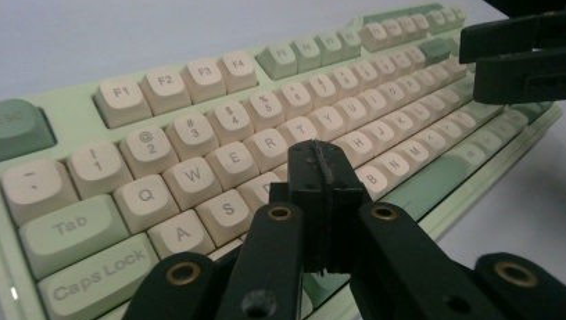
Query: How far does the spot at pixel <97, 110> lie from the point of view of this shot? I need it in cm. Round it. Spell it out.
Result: Thirteen centimetres
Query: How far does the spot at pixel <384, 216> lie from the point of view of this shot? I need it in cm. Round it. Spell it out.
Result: Eight centimetres
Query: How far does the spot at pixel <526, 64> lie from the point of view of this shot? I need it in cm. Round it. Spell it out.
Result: Thirteen centimetres
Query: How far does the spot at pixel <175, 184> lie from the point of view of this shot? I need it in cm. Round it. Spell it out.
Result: Eleven centimetres
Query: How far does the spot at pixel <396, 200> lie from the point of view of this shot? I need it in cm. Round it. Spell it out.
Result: Fourteen centimetres
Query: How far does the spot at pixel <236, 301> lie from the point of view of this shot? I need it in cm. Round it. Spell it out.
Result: Five centimetres
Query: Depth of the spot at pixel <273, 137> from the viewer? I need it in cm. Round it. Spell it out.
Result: Fourteen centimetres
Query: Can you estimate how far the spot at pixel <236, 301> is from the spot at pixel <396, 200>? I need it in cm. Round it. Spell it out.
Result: Eleven centimetres
